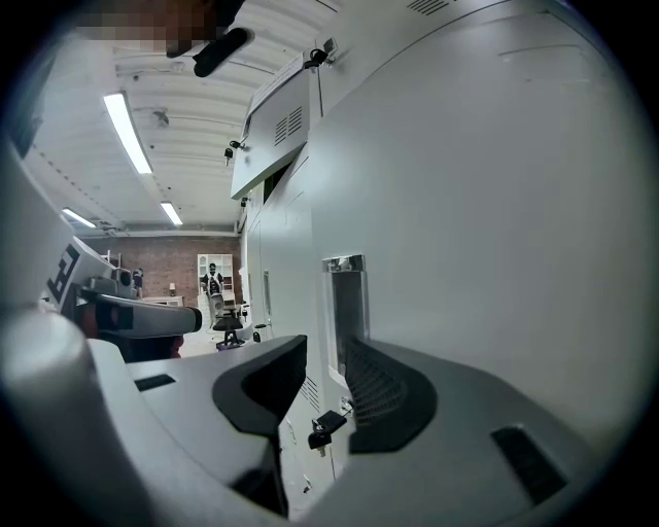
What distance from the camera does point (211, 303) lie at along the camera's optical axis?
3315mm

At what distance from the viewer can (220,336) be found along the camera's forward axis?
8.358 feet

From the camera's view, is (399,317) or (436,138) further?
(399,317)

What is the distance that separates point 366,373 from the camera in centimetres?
7.4

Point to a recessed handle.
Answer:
(345,315)

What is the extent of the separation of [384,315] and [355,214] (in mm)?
77

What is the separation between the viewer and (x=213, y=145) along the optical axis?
1495 mm

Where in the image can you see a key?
[323, 426]

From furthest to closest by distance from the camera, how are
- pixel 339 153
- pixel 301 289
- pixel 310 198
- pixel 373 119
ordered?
1. pixel 301 289
2. pixel 310 198
3. pixel 339 153
4. pixel 373 119

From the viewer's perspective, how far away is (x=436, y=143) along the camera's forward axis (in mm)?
63

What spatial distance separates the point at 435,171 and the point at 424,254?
45mm

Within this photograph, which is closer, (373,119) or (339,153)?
(373,119)

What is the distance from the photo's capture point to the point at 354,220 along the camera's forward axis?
0.387 ft

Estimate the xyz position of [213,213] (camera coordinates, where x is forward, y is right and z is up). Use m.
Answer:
(3.408, -3.006, 1.160)

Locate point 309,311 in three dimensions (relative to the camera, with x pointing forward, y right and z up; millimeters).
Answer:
(193, -26, -68)

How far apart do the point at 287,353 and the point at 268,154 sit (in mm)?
316

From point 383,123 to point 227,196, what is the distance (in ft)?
12.155

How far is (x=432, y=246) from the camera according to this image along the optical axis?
0.069 metres

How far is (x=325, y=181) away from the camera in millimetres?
153
